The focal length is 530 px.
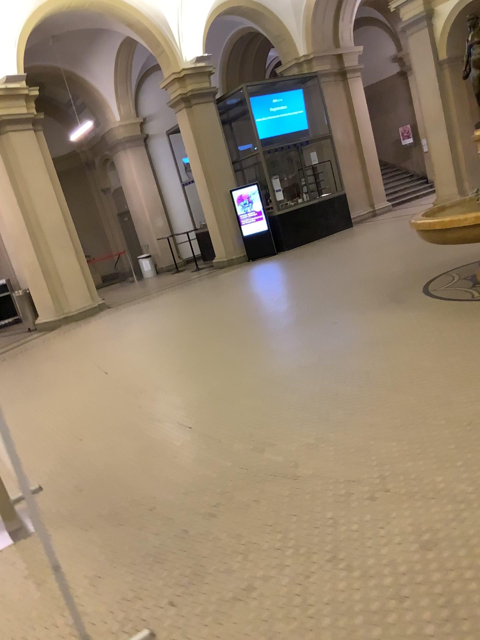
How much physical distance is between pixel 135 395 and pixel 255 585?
2.93 meters

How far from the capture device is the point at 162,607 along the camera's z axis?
6.83 ft

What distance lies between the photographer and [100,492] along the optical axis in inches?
125

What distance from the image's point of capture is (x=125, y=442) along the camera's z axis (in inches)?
150

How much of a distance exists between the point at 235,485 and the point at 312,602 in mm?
989

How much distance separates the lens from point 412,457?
104 inches

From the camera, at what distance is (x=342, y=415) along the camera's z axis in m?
3.34

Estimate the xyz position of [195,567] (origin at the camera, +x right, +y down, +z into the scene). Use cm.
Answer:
(-19, 109, 227)

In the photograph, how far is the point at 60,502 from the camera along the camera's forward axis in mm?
3193

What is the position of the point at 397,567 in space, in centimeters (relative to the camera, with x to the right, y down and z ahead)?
(58, 93, 195)

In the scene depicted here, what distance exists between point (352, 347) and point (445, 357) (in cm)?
90

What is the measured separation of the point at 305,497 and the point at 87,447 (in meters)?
1.97

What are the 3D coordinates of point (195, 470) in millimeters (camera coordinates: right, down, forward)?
(-258, 925, 3129)

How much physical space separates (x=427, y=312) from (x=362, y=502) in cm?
290

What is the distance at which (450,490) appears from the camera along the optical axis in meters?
2.32

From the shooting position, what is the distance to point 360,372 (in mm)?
3955

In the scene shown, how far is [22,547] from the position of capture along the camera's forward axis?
109 inches
